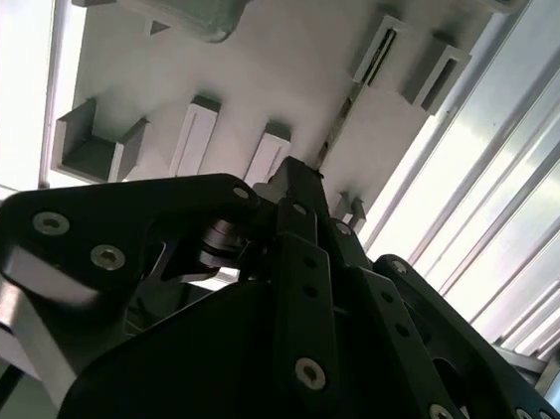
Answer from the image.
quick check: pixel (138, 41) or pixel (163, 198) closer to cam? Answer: pixel (163, 198)
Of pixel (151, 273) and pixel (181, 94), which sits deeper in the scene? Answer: pixel (181, 94)
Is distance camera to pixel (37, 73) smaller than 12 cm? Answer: no
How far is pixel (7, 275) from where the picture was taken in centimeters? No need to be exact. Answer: 7 cm
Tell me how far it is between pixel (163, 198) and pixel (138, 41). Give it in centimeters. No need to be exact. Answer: 16 cm
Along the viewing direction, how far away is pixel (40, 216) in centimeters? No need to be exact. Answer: 7 cm
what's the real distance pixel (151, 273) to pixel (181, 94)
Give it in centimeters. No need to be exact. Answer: 17 cm
